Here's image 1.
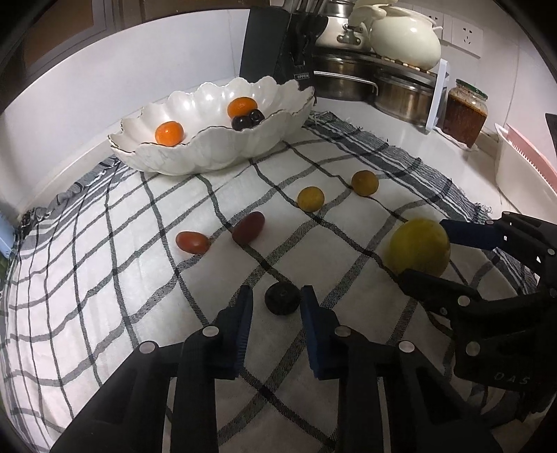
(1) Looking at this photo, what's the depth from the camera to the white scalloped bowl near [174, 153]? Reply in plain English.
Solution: 16.4 cm from the camera.
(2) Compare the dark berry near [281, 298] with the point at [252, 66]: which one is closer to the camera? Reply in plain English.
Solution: Should be the dark berry near [281, 298].
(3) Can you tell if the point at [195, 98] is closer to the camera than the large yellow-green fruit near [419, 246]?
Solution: no
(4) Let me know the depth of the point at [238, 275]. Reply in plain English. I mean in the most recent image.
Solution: I'd estimate 14.9 cm.
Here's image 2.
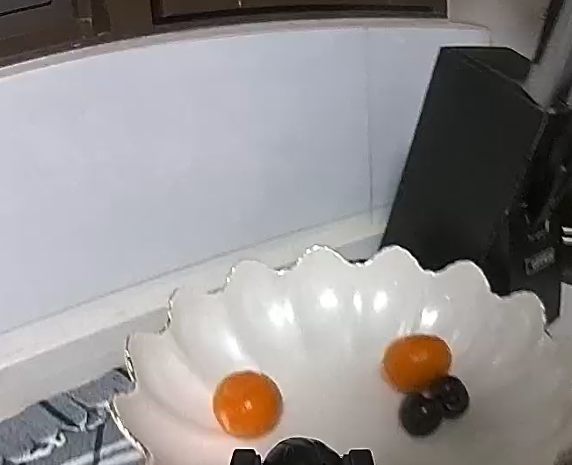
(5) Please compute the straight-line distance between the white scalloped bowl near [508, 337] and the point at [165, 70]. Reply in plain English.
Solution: It's about 31.6 cm.
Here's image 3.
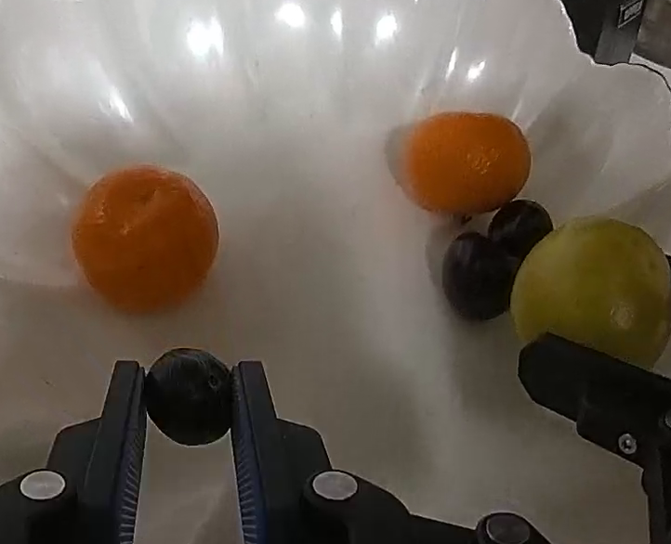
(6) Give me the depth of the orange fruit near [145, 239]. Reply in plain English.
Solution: Somewhere near 15.2 cm.
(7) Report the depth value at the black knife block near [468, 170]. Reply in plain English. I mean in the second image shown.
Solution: 39.5 cm from the camera.
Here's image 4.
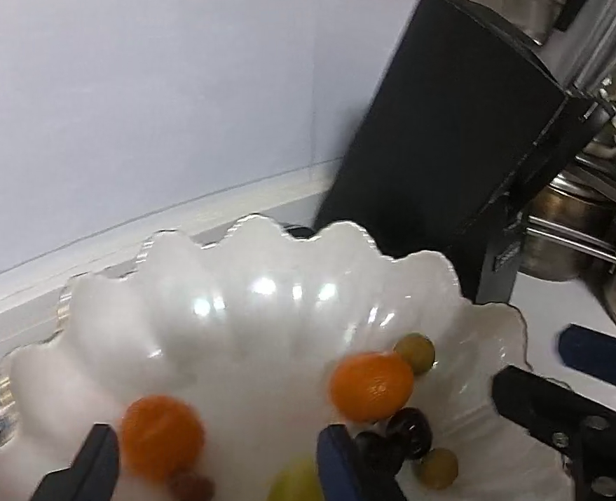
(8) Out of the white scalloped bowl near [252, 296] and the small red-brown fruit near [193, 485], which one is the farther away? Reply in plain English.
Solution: The white scalloped bowl is the more distant one.
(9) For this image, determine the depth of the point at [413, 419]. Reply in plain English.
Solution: 21.0 cm, roughly.
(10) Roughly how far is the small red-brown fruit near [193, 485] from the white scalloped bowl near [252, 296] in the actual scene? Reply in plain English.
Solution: My estimate is 12.9 cm.
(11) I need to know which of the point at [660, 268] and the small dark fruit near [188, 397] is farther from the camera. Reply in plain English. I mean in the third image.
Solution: The point at [660, 268] is further.
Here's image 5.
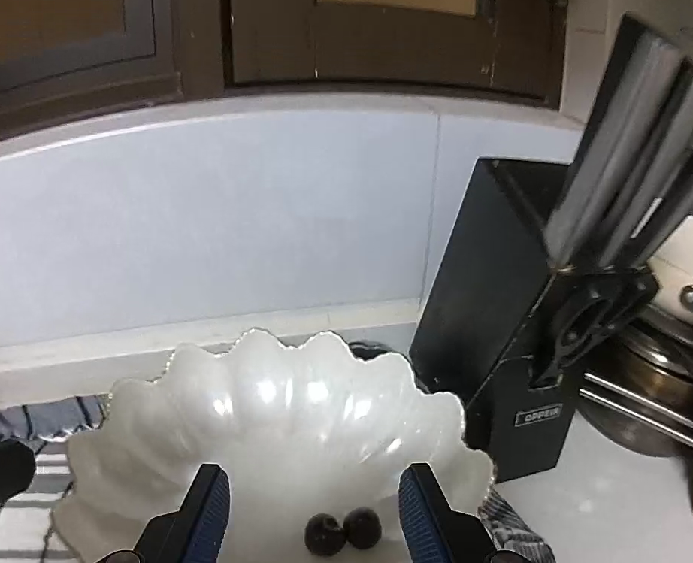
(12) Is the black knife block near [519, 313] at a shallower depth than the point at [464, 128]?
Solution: yes
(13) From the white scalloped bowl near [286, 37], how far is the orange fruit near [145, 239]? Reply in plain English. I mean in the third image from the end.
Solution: Around 12.1 cm, point to point.
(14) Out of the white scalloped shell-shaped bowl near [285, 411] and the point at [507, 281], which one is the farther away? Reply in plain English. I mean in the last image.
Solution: That would be the white scalloped shell-shaped bowl near [285, 411].
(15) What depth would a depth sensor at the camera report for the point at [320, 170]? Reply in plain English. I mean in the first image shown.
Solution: 22.5 cm.
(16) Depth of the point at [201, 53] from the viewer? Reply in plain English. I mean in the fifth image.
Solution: Approximately 37.0 cm.
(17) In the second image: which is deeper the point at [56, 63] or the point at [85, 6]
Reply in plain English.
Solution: My answer is the point at [85, 6].
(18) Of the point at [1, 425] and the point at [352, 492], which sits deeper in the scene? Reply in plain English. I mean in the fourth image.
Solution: The point at [1, 425], it's more distant.
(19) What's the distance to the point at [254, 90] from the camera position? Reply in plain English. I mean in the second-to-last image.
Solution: Roughly 31.1 cm.
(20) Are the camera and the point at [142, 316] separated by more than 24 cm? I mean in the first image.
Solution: no
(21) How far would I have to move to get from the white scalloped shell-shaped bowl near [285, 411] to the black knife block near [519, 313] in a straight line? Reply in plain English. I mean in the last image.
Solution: They're about 21.0 cm apart.
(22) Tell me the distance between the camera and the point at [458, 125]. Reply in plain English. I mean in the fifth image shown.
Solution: Depth: 39.0 cm.
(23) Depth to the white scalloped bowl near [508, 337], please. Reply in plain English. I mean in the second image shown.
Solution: 35.0 cm or so.
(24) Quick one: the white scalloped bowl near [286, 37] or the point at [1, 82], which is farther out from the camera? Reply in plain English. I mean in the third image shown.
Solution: The white scalloped bowl near [286, 37] is farther.
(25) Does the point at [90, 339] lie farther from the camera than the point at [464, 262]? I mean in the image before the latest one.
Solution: no
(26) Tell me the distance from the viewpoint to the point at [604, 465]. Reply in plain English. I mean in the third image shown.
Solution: I'd say 18.4 cm.
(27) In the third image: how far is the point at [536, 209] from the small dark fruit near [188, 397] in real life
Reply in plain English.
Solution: Looks like 14.1 cm.
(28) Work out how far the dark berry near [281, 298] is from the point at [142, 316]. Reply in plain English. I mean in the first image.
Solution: Around 10.4 cm, point to point.
